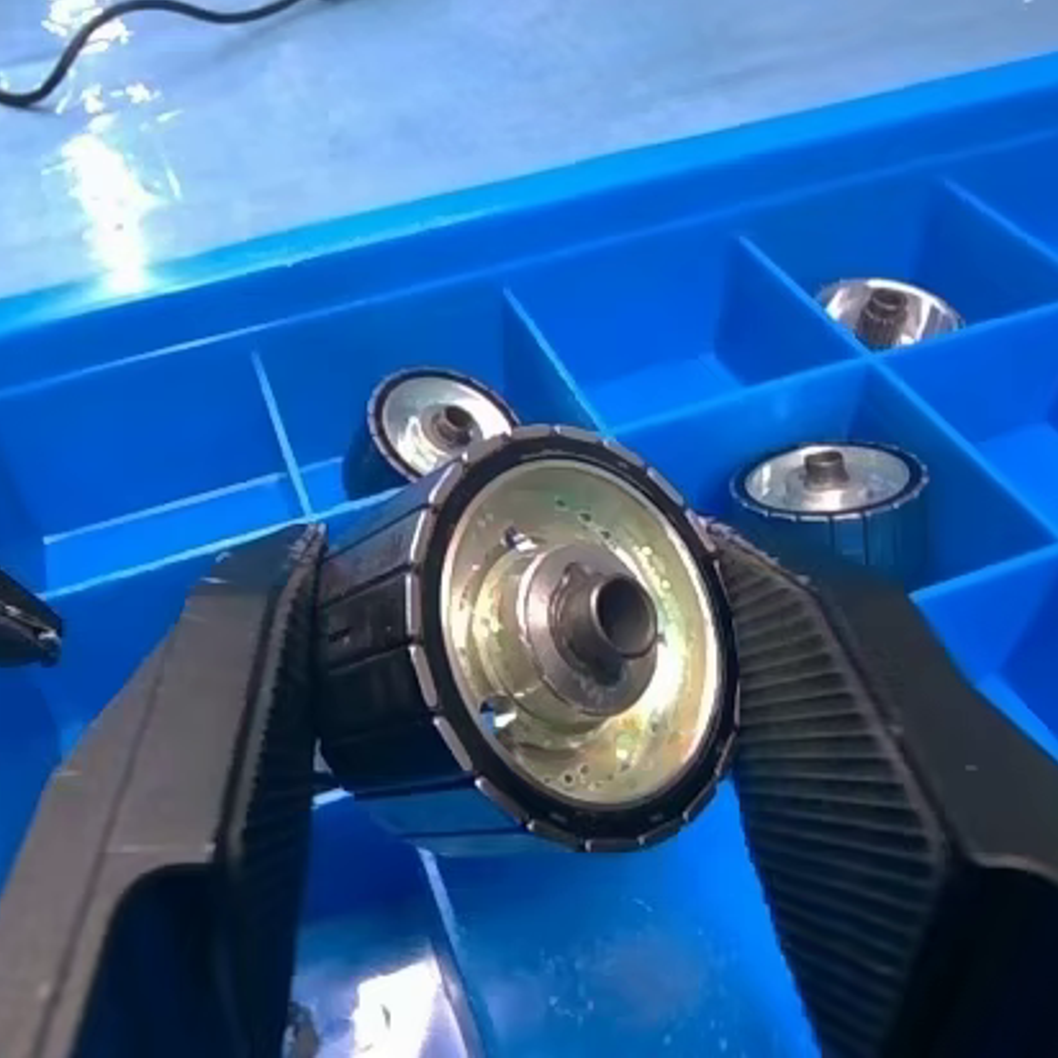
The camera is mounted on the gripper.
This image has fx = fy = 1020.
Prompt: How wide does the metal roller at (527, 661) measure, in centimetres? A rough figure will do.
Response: 4

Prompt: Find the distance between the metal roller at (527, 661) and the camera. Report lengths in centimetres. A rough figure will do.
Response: 8

